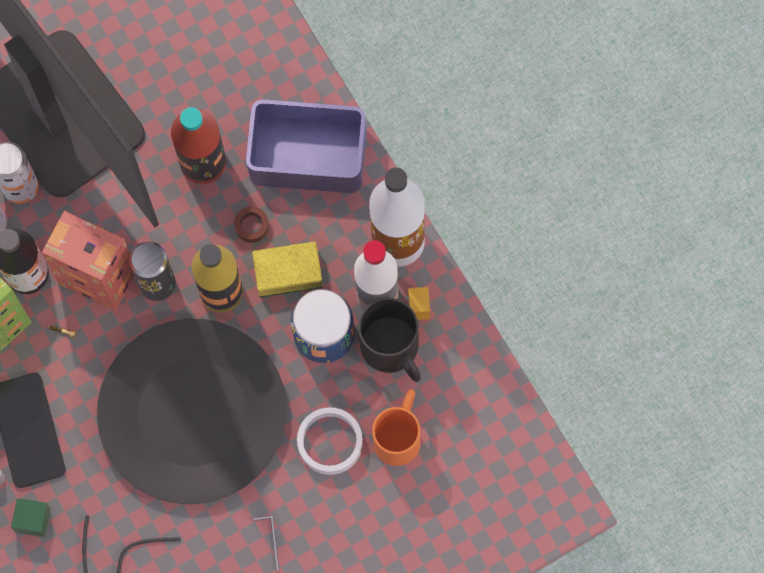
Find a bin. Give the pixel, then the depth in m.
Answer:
(307, 146), 3.702 m

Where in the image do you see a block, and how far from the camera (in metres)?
(31,518), 3.524 metres

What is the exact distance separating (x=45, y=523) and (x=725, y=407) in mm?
1313

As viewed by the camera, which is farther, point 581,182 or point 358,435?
point 581,182

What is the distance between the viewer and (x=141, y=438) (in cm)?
358.9

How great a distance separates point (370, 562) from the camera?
11.621 feet

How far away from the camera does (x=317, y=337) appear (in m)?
3.527

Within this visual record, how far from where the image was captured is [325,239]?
366.8cm

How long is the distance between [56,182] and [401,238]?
53.6 centimetres

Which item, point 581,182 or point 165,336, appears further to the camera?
point 581,182

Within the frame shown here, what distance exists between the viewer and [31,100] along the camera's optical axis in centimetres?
365.0

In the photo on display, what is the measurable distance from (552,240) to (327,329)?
0.955m

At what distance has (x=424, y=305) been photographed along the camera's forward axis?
3592 millimetres

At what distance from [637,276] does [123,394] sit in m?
1.136

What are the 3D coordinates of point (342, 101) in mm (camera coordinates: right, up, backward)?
(-58, 272, -3723)

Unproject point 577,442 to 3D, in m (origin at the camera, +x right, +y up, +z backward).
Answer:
(0.332, -0.266, -4.303)

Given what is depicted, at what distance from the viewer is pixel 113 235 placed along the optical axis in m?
3.500

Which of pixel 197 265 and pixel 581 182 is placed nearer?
pixel 197 265

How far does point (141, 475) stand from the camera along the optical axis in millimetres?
3566
